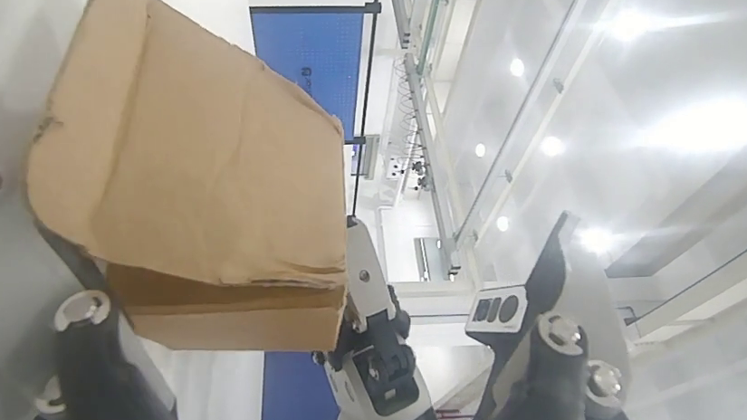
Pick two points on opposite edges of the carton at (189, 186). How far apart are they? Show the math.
True size ≈ 8.9 cm
Edges: (55, 77), (341, 311)
Size in pixels = √((341 - 55)² + (311 - 77)²) = 370 px
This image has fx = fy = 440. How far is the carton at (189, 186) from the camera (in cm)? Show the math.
Depth = focal length × true size / size in pixels = 440 × 8.9 / 370 = 10.6 cm
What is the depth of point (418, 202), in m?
7.347
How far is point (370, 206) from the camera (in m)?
7.327
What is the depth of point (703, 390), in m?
4.767
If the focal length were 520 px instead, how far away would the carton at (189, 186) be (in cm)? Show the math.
Depth = focal length × true size / size in pixels = 520 × 8.9 / 370 = 12.5 cm
